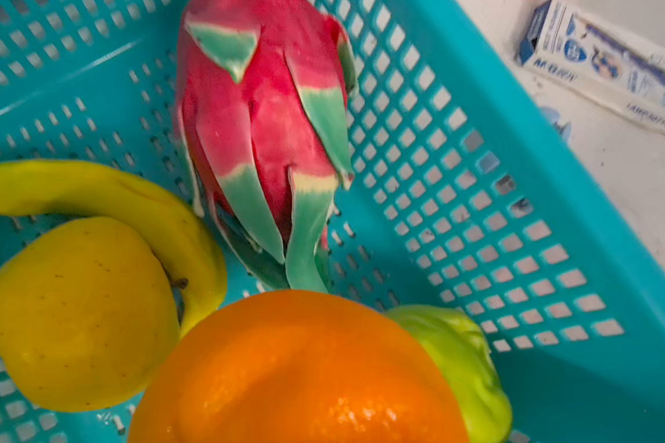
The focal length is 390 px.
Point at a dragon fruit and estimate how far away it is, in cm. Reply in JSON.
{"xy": [265, 85], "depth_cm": 15.2}
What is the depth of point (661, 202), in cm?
25.9
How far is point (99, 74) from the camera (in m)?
0.243
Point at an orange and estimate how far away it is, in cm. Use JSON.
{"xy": [327, 411], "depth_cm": 6.4}
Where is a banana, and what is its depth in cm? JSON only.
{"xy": [29, 187], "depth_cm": 19.9}
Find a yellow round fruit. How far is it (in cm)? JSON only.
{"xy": [79, 301], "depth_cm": 14.5}
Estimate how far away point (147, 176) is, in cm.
23.3
